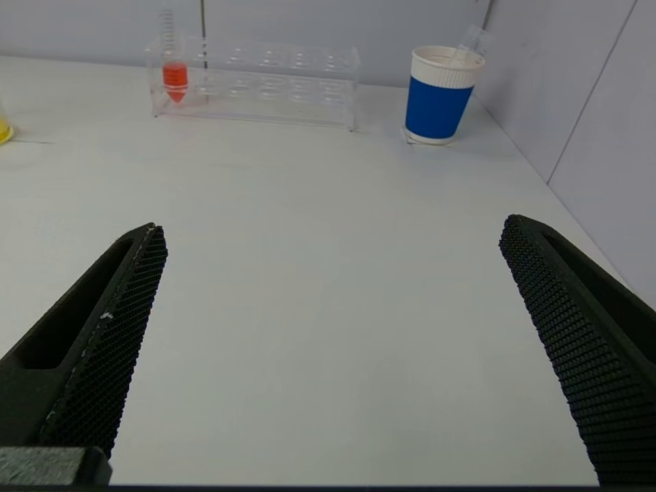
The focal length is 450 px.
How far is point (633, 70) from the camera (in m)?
0.349
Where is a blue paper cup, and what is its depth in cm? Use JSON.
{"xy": [443, 76], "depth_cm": 45.6}
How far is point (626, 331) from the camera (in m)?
0.089
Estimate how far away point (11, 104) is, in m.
0.520
